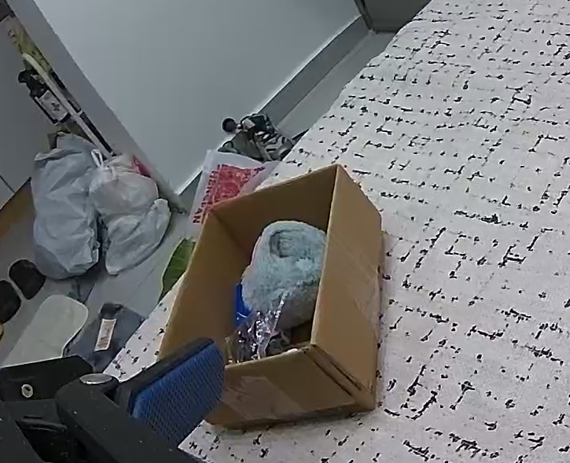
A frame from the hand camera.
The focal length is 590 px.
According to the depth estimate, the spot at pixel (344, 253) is 444 millimetres from the camera.
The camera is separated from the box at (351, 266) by 446 millimetres.
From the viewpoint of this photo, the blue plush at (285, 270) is 474 millimetres away.
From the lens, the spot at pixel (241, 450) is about 463 millimetres away.
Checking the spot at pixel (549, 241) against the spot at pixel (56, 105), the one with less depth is the spot at pixel (549, 241).
